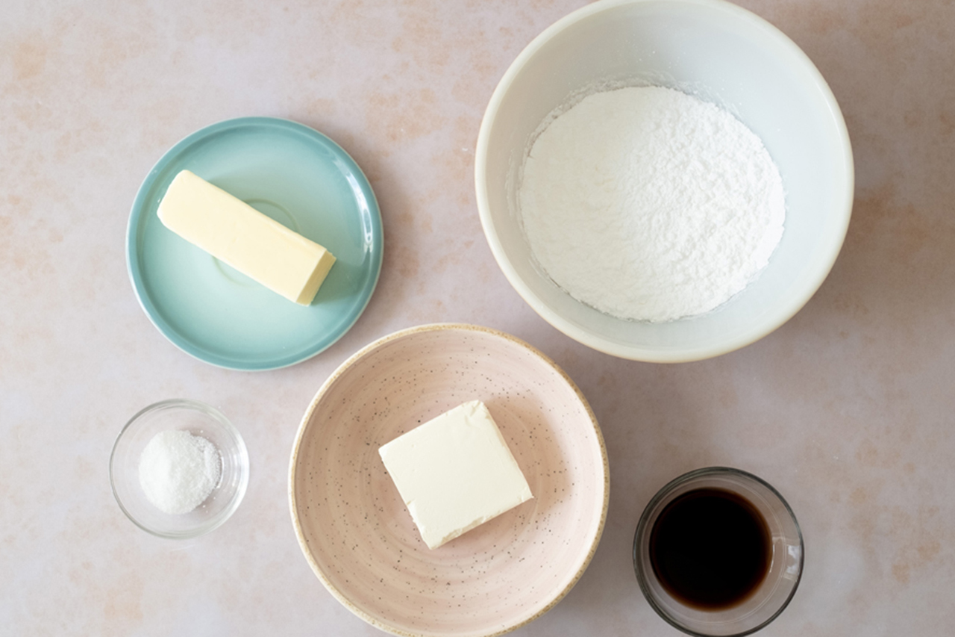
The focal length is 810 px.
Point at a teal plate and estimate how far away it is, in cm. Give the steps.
Pixel: (290, 200)
Edge pixels: (180, 347), (334, 143)
Span in pixels = sqrt((334 - 180)**2 + (347 - 143)**2) = 256 px
Physical span ~ 16.8 cm
Distance = focal length * physical span / span in pixels = 810 * 16.8 / 256 = 53.2 cm
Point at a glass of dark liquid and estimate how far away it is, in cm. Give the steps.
Pixel: (717, 552)
Edge pixels: (660, 490), (778, 614)
Span in pixels = sqrt((778 - 660)**2 + (614 - 490)**2) = 171 px
Physical span ~ 10.9 cm
Distance = focal length * physical span / span in pixels = 810 * 10.9 / 171 = 51.6 cm
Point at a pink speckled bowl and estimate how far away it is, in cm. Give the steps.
Pixel: (380, 520)
Edge pixels: (289, 485), (606, 485)
Span in pixels = 606 - 289 = 317 px
Physical span ~ 20.0 cm
Distance = focal length * physical span / span in pixels = 810 * 20.0 / 317 = 51.1 cm
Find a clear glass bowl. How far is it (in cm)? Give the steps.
Pixel: (763, 591)
Edge pixels: (700, 635), (756, 476)
Span in pixels = sqrt((756 - 700)**2 + (635 - 476)**2) = 169 px
Physical span ~ 10.4 cm
Distance = focal length * physical span / span in pixels = 810 * 10.4 / 169 = 49.8 cm
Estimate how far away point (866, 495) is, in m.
0.534
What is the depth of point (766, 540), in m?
0.515
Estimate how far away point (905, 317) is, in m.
0.534
